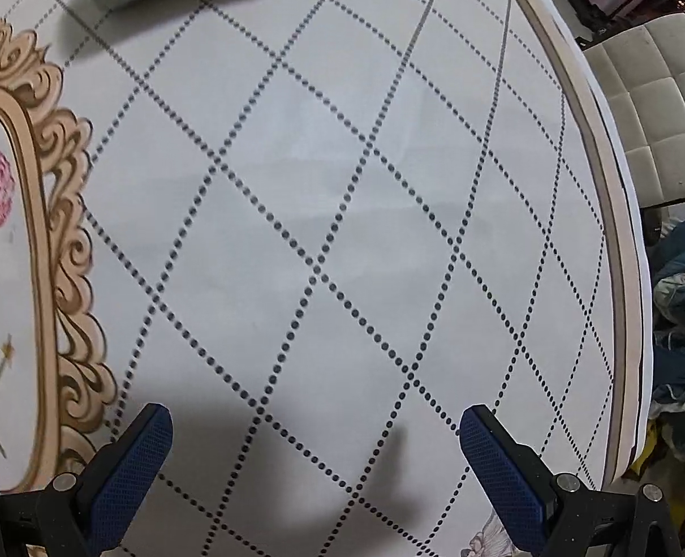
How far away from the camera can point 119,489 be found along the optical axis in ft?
0.200

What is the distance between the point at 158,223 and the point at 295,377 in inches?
3.36

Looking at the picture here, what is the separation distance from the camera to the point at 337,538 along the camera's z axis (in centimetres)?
13.7

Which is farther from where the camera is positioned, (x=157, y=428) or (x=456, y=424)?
(x=456, y=424)

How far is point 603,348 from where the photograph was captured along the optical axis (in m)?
0.186

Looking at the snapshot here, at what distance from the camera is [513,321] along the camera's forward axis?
0.542 ft

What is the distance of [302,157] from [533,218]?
0.421 feet

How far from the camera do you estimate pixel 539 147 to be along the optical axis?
0.588 feet

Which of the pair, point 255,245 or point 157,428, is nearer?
point 157,428

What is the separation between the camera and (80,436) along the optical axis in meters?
0.111

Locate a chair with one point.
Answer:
(668, 110)

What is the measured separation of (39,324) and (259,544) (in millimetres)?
146

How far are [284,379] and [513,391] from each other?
121 millimetres

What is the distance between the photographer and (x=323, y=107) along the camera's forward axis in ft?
0.482

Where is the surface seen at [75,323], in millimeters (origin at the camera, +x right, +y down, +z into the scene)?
(-112, 17, 115)

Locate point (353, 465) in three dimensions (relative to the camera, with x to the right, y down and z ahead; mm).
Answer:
(6, 83, 141)

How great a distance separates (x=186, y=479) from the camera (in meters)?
0.122

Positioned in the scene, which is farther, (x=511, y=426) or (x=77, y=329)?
(x=511, y=426)
